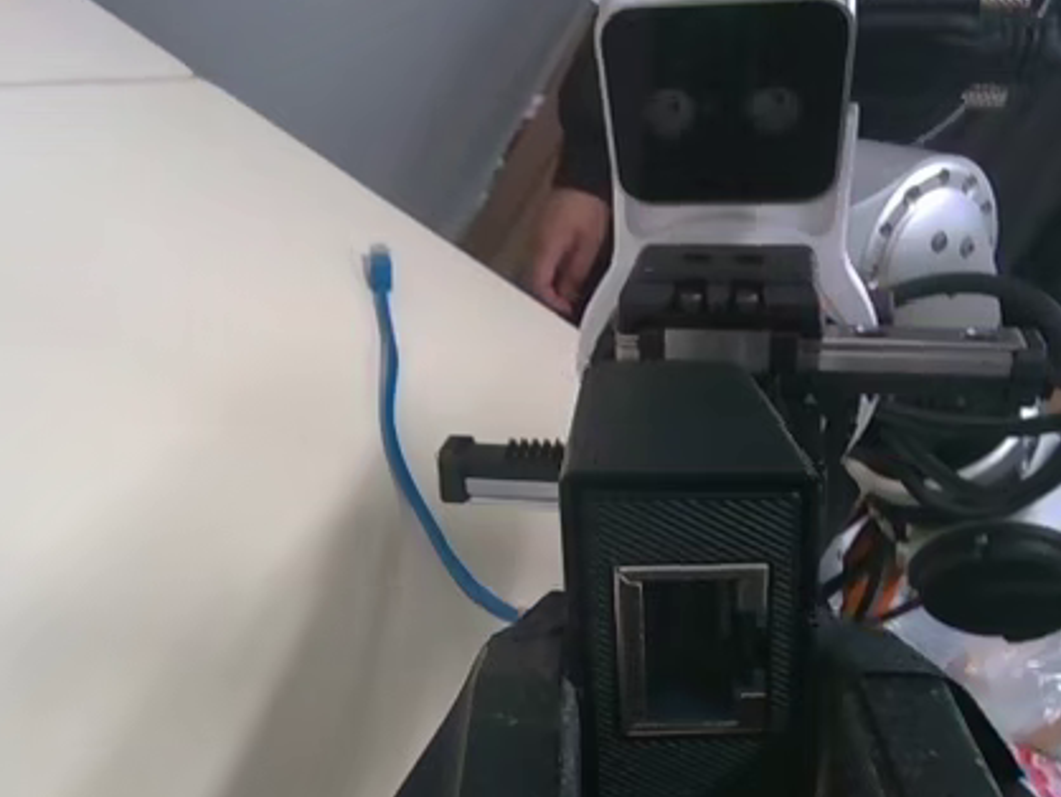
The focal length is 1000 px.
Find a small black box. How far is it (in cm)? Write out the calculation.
Position in the image: (686, 488)
Edges: (582, 715), (805, 715)
Size in the image = 805 - 582 = 223 px
Physical size: about 1.8 cm
Distance from the camera = focal length * physical size / size in the image = 1000 * 1.8 / 223 = 8.1 cm
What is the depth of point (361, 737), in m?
0.284
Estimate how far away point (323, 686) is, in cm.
29.1
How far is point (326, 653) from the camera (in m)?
0.302
